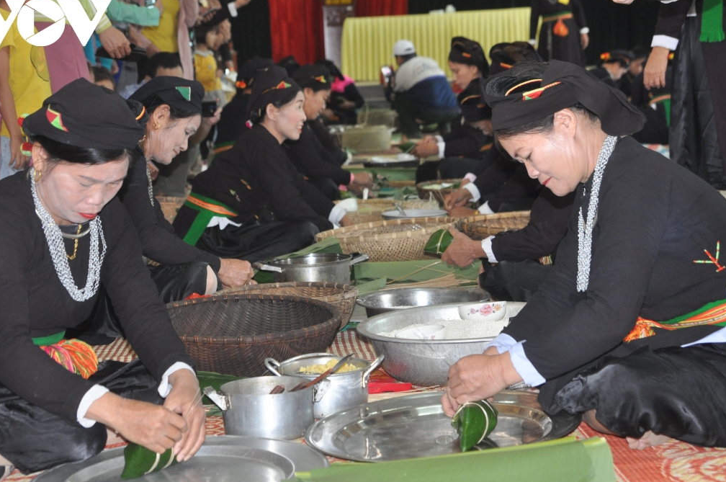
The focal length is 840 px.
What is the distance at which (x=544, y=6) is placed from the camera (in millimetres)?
8819

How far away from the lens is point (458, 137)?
5.73 m

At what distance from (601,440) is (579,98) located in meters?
0.63

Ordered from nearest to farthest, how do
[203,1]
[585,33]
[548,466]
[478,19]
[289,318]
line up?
[548,466] → [289,318] → [203,1] → [585,33] → [478,19]

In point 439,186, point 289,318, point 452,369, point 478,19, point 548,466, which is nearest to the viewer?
point 548,466

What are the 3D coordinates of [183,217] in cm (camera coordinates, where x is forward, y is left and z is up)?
(377, 81, 11)

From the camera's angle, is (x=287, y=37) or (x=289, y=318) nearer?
(x=289, y=318)

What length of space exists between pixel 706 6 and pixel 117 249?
7.62 ft

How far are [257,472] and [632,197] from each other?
875 millimetres

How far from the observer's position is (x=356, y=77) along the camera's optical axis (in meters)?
12.3

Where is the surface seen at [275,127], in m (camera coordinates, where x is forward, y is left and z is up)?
(3.83, 0.40, 0.52)

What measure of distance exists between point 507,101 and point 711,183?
1817 millimetres

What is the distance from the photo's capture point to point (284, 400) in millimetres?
1719

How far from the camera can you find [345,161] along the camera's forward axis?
6.53 metres

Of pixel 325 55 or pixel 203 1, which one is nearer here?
pixel 203 1

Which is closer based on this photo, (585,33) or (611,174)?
(611,174)

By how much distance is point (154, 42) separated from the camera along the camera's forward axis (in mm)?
5592

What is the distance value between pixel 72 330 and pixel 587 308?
1.73 m

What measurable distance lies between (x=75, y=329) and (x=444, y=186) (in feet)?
8.40

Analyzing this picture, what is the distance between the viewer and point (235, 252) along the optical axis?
3703mm

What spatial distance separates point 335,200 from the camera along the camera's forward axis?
505 centimetres

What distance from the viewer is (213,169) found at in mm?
3779

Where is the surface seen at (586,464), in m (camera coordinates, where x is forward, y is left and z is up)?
(1.41, -0.38, -0.38)
